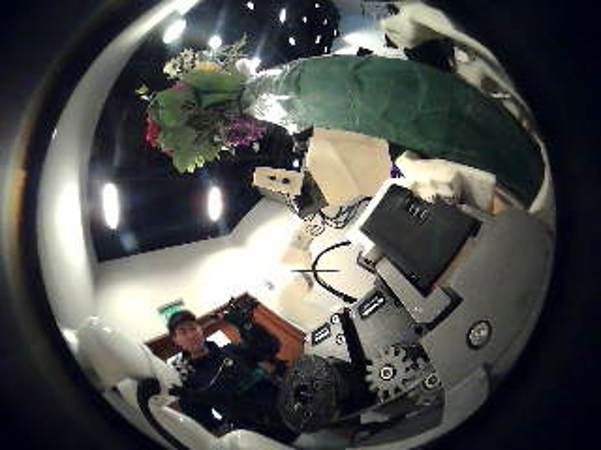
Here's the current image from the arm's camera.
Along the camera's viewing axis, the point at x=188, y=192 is 8 ft out.
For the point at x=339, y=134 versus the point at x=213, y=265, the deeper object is the point at x=213, y=265.
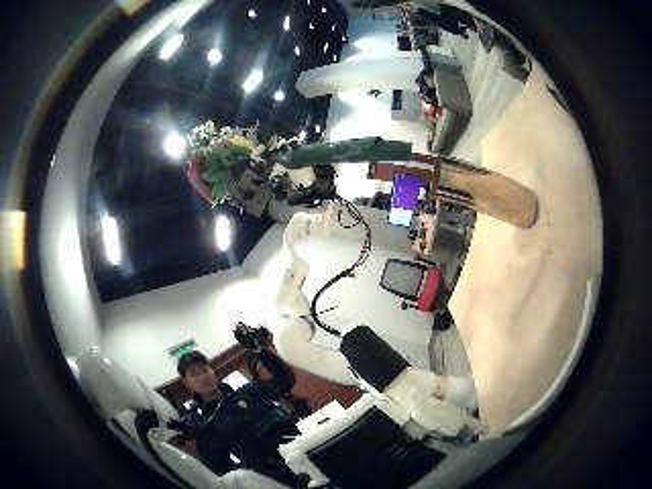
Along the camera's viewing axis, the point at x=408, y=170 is 10 ft out.
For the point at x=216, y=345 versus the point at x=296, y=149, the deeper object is the point at x=216, y=345.
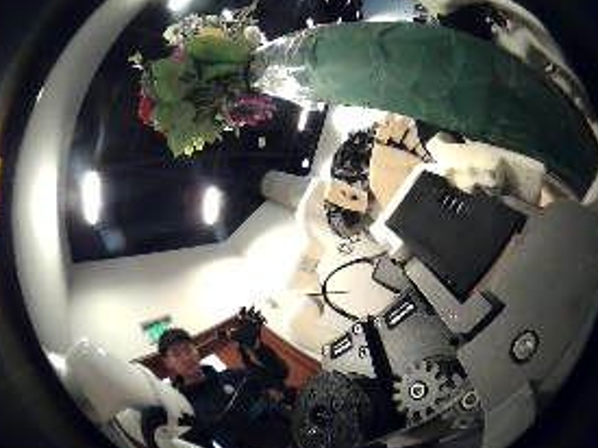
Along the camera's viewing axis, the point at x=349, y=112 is 12 ft out.
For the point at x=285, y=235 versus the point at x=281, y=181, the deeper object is the point at x=281, y=181.
